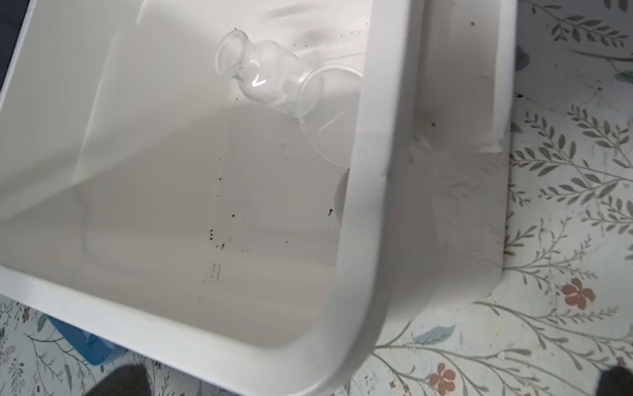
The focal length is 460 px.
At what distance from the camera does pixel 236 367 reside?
0.140 m

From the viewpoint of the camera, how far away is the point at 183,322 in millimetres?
164

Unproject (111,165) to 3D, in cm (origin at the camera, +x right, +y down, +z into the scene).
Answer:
(-15.6, -2.7, 38.1)

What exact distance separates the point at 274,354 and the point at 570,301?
177 mm

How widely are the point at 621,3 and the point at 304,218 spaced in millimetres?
254

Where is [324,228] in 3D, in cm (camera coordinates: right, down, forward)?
(0.8, 1.9, 34.8)

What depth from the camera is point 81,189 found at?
0.368 m

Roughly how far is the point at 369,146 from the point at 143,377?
6.9cm

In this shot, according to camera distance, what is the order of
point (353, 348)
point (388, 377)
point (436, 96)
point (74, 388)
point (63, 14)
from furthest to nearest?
point (74, 388)
point (63, 14)
point (388, 377)
point (436, 96)
point (353, 348)

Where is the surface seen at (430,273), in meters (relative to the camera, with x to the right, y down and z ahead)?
(0.042, 0.025, 0.169)

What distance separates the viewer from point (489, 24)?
0.452 ft

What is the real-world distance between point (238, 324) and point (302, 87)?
24.9 centimetres

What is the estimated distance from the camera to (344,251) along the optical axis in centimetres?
12.2

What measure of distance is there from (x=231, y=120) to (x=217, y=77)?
4.0cm

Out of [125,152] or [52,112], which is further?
[125,152]

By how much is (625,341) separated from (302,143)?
0.252 metres

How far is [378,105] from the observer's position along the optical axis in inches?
4.78

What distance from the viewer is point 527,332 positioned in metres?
0.246

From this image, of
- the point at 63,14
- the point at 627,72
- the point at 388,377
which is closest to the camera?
the point at 627,72

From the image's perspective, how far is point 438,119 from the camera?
0.472 feet

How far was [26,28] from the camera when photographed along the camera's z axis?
1.108 ft

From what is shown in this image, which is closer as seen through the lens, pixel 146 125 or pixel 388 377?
pixel 388 377

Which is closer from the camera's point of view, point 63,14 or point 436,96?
point 436,96
